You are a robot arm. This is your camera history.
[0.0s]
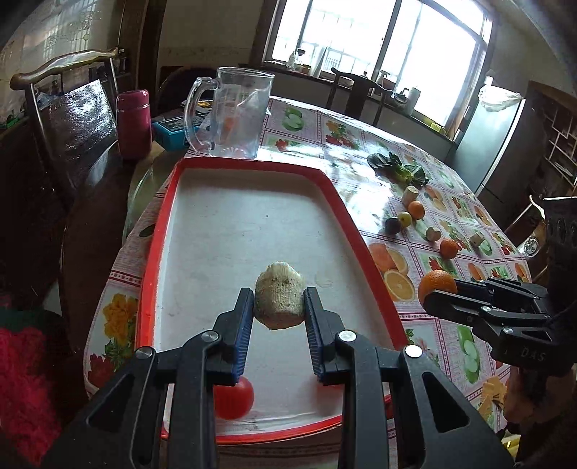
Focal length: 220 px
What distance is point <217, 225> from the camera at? around 23.4 centimetres
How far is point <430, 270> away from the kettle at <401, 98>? around 171.3 centimetres
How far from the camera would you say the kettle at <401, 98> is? around 129.8 centimetres
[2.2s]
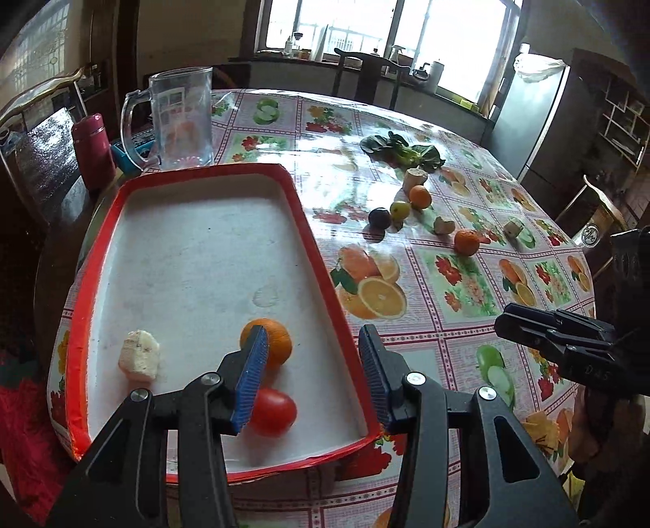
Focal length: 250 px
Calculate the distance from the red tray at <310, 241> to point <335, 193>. around 12.4 centimetres
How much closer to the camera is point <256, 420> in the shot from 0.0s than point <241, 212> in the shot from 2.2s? 14.5 centimetres
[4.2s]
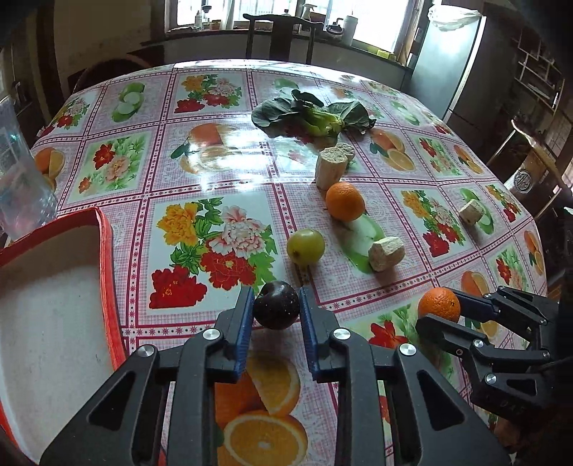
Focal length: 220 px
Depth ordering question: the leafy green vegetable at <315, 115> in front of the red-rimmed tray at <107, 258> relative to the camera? no
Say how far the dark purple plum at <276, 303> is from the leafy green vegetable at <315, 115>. around 23.0 centimetres
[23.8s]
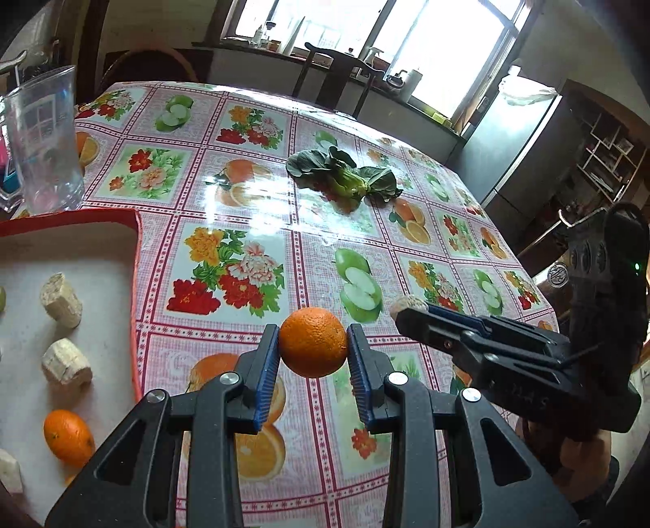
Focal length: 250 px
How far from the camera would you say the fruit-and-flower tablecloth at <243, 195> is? around 26.4 centimetres
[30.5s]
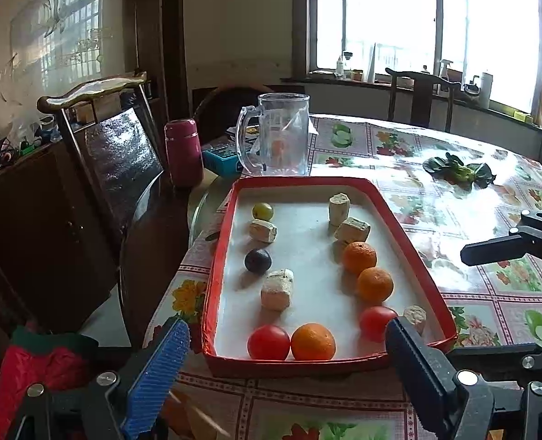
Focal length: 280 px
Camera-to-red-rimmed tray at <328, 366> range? around 17.0 centimetres
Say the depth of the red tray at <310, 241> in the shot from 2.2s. around 21.9 centimetres
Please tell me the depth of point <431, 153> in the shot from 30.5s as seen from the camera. around 56.1 centimetres
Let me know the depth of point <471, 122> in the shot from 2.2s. around 134.3 centimetres
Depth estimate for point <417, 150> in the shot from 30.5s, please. around 56.8 centimetres
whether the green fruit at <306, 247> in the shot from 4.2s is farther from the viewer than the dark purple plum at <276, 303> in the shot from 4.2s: yes
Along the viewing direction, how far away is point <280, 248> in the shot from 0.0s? around 23.3 centimetres
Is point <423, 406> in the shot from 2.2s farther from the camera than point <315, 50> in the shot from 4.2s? no
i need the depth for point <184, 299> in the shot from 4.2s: around 13.1 centimetres
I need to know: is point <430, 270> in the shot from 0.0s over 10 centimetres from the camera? yes
